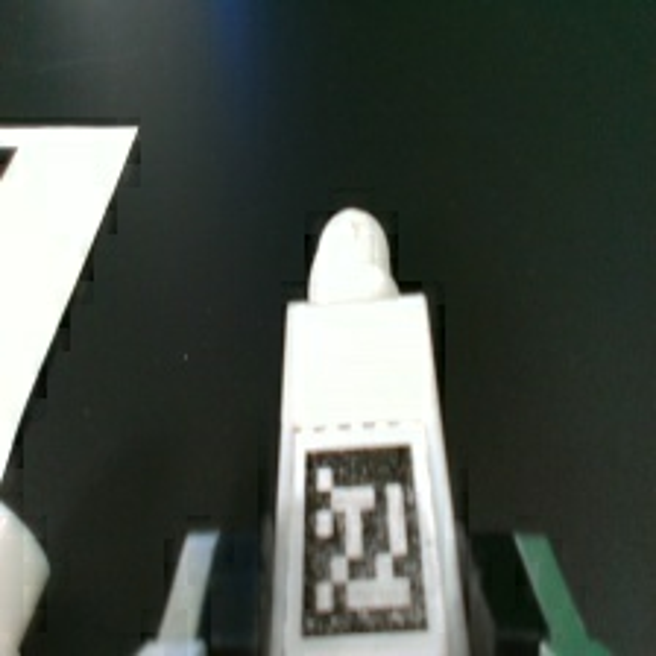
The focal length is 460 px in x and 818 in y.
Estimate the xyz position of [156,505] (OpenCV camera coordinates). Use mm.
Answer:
(-46, 27, 120)

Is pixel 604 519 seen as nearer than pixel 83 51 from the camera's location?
Yes

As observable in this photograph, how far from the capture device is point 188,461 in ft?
0.41

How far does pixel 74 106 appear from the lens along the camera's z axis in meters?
0.21

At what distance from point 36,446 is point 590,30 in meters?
0.23

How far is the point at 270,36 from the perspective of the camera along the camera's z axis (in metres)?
0.23

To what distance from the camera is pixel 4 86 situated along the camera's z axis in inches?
8.67

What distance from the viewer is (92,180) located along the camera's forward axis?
184 mm

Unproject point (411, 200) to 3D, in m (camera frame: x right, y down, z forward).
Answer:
(0.028, -0.025, 0.166)

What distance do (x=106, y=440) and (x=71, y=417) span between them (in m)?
0.01

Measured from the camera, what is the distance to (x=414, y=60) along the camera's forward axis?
207mm

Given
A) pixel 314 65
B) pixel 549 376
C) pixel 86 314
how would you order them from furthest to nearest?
pixel 314 65, pixel 86 314, pixel 549 376

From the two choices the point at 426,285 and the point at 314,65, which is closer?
the point at 426,285

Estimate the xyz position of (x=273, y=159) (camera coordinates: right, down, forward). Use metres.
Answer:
(-0.023, -0.036, 0.182)

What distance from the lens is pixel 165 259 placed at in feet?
0.53

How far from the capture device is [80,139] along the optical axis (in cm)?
19.8

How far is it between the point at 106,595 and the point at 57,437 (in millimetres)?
37

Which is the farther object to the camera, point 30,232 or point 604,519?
point 30,232

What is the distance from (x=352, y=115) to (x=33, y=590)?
0.464ft

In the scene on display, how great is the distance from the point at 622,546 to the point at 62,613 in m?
0.13

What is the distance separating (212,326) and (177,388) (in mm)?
16

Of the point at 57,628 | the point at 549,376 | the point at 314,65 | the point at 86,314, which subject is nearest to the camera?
the point at 57,628

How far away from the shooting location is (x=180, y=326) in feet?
0.48
